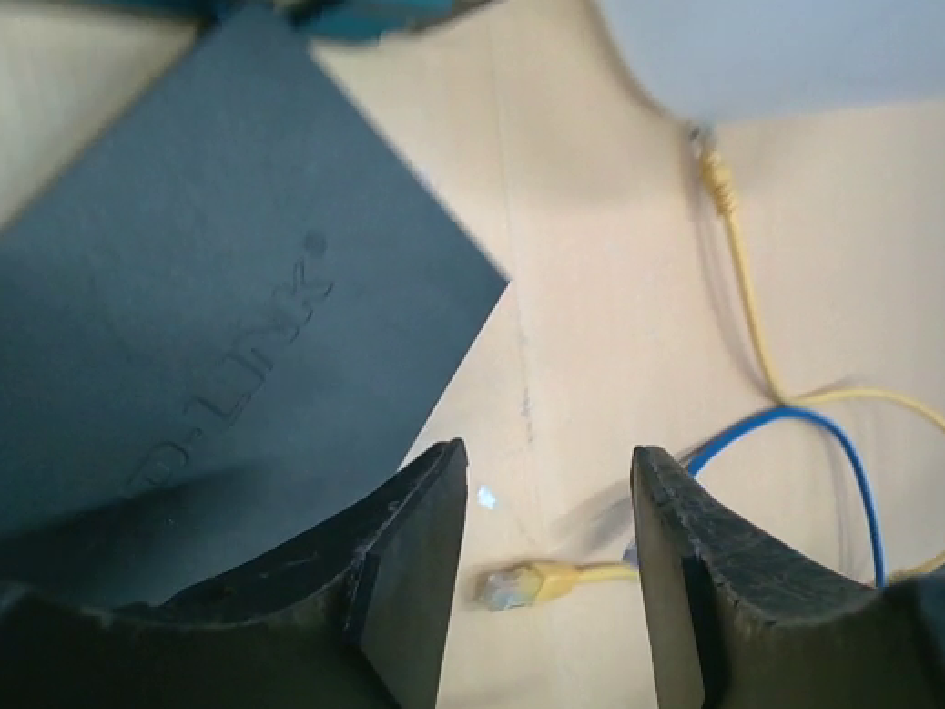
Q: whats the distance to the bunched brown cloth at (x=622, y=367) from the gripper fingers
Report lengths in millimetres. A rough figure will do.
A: not visible
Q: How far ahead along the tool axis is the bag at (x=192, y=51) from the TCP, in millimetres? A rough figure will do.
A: no bag in this image
